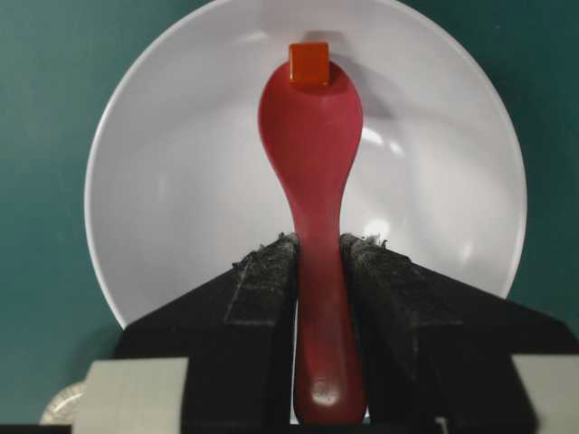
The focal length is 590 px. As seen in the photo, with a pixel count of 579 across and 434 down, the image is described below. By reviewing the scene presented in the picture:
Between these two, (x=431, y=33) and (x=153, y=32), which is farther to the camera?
(x=153, y=32)

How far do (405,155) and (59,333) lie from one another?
186 mm

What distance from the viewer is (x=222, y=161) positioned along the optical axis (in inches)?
10.03

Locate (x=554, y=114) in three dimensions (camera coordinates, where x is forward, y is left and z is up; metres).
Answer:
(0.260, -0.119, 0.049)

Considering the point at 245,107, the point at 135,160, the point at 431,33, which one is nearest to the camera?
the point at 431,33

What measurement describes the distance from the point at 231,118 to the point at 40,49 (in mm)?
106

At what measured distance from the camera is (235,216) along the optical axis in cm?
25.9

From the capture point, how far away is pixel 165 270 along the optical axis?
0.769ft

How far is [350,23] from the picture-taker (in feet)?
0.705

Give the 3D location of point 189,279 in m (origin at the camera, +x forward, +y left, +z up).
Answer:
(0.242, 0.040, -0.022)

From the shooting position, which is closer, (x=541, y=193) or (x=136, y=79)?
(x=136, y=79)

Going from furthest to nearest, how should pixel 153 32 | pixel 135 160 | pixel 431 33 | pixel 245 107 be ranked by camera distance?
pixel 153 32 → pixel 245 107 → pixel 135 160 → pixel 431 33

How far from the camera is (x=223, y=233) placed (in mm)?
257

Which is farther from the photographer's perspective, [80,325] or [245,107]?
[80,325]

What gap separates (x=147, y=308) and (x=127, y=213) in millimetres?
37

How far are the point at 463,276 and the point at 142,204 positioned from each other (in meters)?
0.125

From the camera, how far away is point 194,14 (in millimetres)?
206

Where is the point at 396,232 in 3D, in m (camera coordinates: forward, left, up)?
(0.249, -0.047, -0.003)

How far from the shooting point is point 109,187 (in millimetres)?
217

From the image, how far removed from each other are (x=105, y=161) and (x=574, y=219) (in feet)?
0.660

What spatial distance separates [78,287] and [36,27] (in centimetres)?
12.6

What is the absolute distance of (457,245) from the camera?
221 mm

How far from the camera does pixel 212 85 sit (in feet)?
0.771
